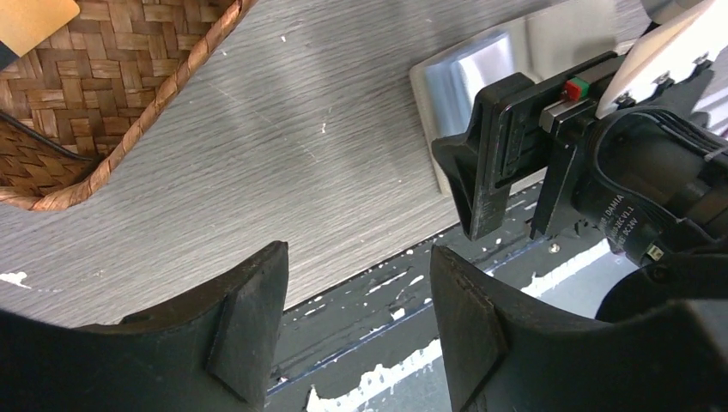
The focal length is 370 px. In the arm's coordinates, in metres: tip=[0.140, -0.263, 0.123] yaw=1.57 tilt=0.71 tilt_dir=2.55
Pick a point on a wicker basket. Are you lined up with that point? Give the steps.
Wicker basket: at (89, 89)
Where the gripper would land if lowered vertically: (288, 189)
Offset right in the image ≈ -0.096 m
Offset up in the image ≈ 0.064 m
Image right, in the arm's axes = (cos(yaw), sin(yaw)) = (cos(1.57), sin(1.57)) = (0.001, 1.000)
Image up, in the arm's axes = (-sin(yaw), cos(yaw)) = (-1.000, 0.001)
Move = offset right × image right + offset up × image up = -0.096 × (0.001, 1.000) + 0.064 × (-1.000, 0.001) = (-0.064, -0.096) m
Target = tip + move = (0.140, -0.263) + (-0.064, -0.096) = (0.076, -0.359) m
Length of the move = √((-0.064)² + (-0.096)²) = 0.115 m
Lined up (within 0.02 m)? 0.115 ≥ 0.02, so no
